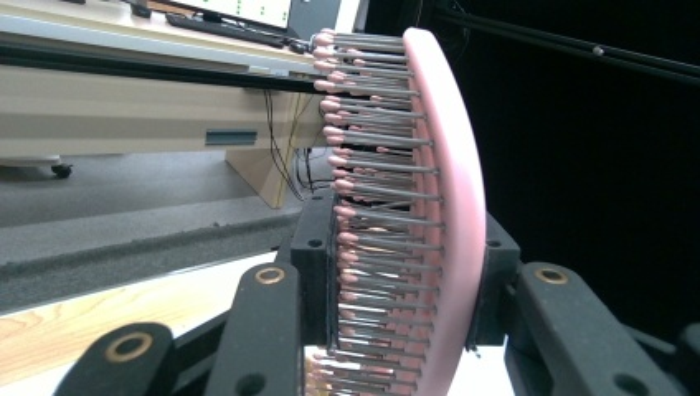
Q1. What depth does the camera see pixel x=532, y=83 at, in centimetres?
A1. about 112.4 centimetres

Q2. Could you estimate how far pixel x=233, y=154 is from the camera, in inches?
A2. about 80.7 inches

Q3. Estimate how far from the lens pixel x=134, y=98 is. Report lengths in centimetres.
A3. about 118.0 centimetres

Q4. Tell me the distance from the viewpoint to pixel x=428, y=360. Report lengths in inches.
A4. about 3.3 inches

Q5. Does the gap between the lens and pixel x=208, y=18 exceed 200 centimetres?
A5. no

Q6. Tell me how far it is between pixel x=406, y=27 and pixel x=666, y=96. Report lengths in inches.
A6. about 31.4 inches

